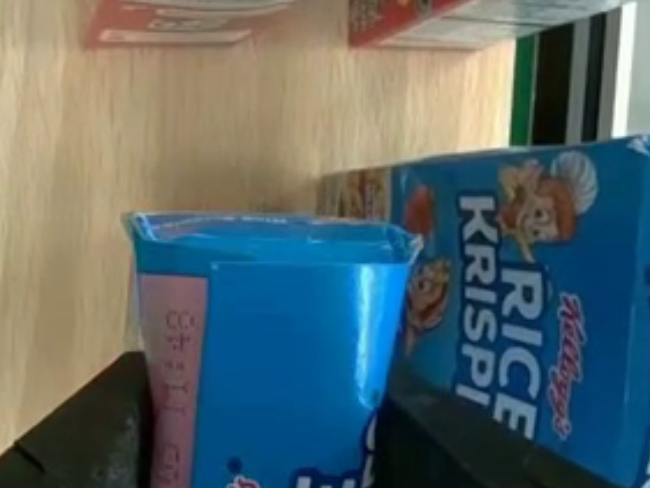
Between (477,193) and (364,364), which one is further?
(477,193)

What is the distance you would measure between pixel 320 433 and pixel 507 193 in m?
0.07

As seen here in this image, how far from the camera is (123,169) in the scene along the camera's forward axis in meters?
0.20

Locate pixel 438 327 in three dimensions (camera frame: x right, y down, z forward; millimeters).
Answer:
(23, 17, 161)

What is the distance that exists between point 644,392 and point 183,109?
0.14 metres

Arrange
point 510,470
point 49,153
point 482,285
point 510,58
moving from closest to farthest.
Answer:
point 510,470
point 482,285
point 49,153
point 510,58

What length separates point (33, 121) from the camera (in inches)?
7.56

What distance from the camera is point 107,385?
0.289ft

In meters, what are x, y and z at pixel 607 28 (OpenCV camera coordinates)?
(0.099, -0.077, 0.291)

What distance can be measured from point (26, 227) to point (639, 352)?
14.9 cm

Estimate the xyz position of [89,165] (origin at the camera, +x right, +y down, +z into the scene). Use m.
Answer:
(-0.064, -0.022, 0.198)

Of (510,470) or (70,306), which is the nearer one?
(510,470)

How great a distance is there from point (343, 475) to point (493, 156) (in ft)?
0.26

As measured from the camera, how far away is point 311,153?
0.22 meters

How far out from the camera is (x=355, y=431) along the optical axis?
86 millimetres

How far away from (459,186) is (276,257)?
78mm

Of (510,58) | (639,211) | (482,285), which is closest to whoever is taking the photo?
(639,211)

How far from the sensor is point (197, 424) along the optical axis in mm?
83

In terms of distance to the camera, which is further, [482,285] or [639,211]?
[482,285]

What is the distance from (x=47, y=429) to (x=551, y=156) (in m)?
0.09

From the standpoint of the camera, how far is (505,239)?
0.14 metres

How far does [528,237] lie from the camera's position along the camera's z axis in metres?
0.14

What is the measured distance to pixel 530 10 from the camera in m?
0.18
